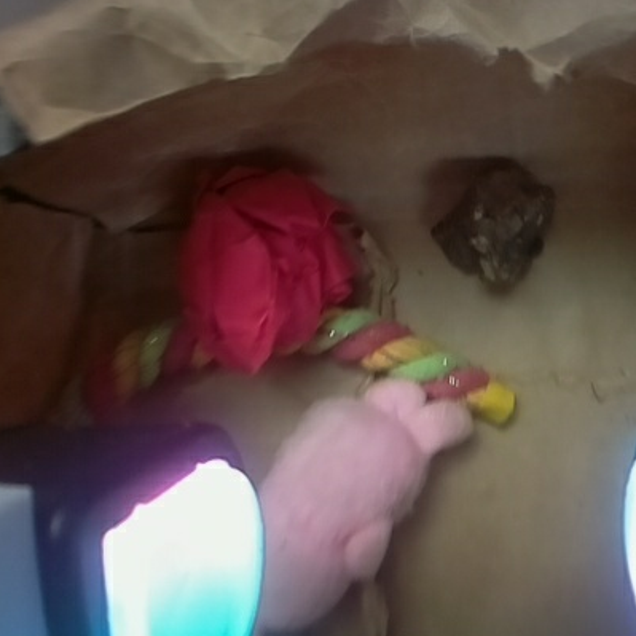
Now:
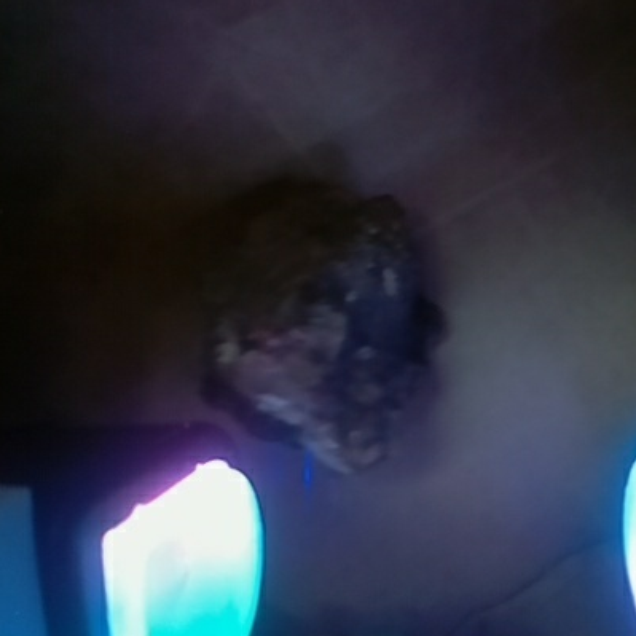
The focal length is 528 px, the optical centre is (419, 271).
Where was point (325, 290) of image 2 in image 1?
[520, 211]
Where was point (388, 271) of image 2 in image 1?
[541, 215]
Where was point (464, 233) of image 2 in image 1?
[568, 216]
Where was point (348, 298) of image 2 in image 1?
[525, 217]
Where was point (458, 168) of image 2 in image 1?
[578, 188]
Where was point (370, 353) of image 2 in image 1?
[520, 241]
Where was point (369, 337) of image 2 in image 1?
[523, 236]
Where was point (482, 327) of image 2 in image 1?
[556, 259]
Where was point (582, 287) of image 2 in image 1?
[606, 263]
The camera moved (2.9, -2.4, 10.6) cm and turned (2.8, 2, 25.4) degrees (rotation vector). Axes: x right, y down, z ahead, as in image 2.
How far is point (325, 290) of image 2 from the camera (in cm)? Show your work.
Match in image 1: (520, 211)
Lens distortion: small
With the camera's turn undone = (520, 211) rotated by (-2.8, -2, -25.4) degrees = (472, 203)
Parallax in x = 472 - 325 = 147 px
Pixels from centre = 472 - 419 = 53 px
Depth = (focal length × move right - pixels from centre × move ahead) / parallax = (528 × 2.9 - 53 × 10.6) / 147 = (1531.2 - 561.8) / 147 = 969.4 / 147 = 6.6 cm
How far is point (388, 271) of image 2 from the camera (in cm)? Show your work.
Match in image 1: (541, 215)
Lens distortion: small
With the camera's turn undone = (541, 215) rotated by (-2.8, -2, -25.4) degrees = (492, 198)
Parallax in x = 492 - 388 = 104 px
Pixels from centre = 492 - 419 = 73 px
Depth = (focal length × move right - pixels from centre × move ahead) / parallax = (528 × 2.9 - 73 × 10.6) / 104 = (1531.2 - 773.8) / 104 = 757.4 / 104 = 7.3 cm
